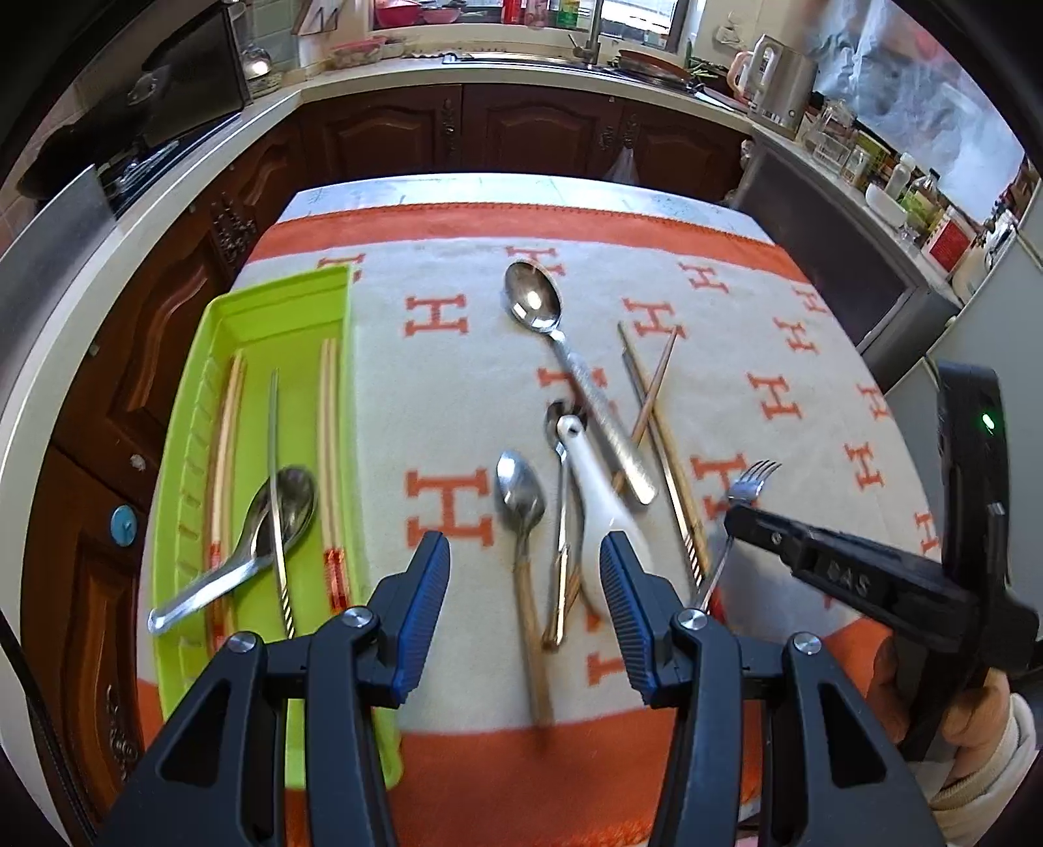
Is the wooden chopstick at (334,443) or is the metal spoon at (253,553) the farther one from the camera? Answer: the wooden chopstick
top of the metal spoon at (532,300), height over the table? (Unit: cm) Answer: 2.0 centimetres
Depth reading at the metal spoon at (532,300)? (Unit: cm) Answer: 28.0 centimetres
